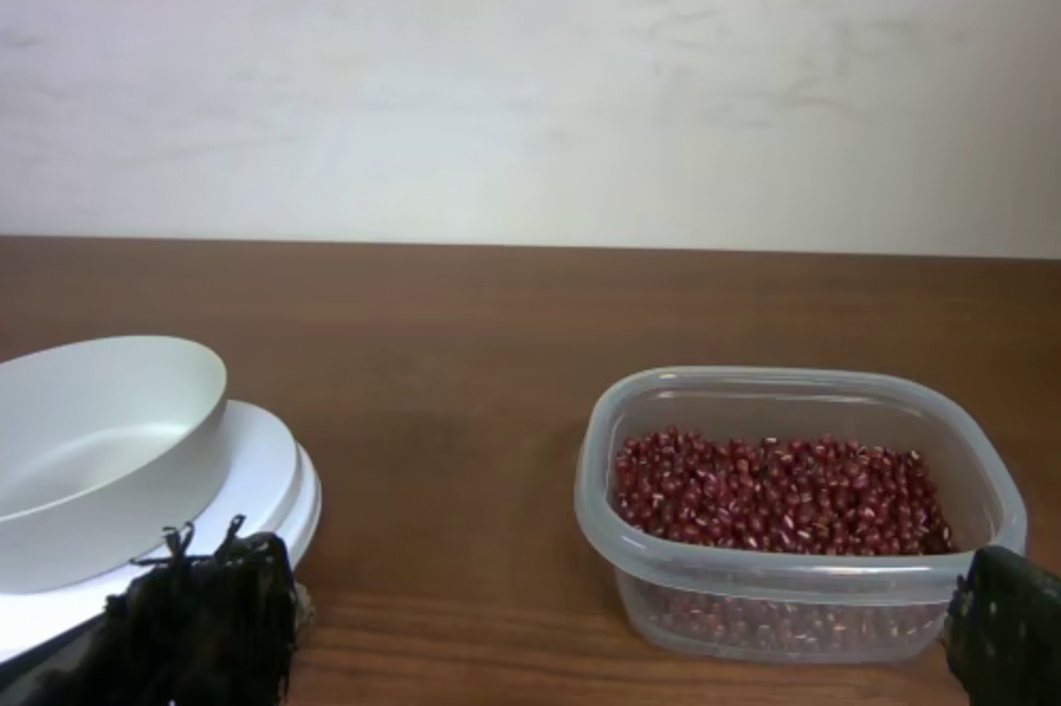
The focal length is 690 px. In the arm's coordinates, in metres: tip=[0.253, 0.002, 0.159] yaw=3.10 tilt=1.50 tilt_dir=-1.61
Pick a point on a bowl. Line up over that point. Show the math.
Bowl: pixel (94, 460)
Spot straight below the gripper: below the picture
Gap right in the picture ≈ -0.246 m
Gap up in the picture ≈ 0.173 m
Picture right, in the arm's axes = (cos(yaw), sin(yaw)) = (cos(3.10), sin(3.10)) = (-0.999, 0.042)
Picture up, in the arm's axes = (-sin(yaw), cos(yaw)) = (-0.042, -0.999)
Move = gap right * picture right + gap up * picture up = -0.246 * (-0.999, 0.042) + 0.173 * (-0.042, -0.999) = (0.238, -0.183) m
Goal = tip + move = (0.253, 0.002) + (0.238, -0.183) = (0.491, -0.181) m
Distance to move = sqrt(0.238^2 + (-0.183)^2) = 0.300 m
Lined up before the move (within 0.02 m)? 0.300 >= 0.02, so no
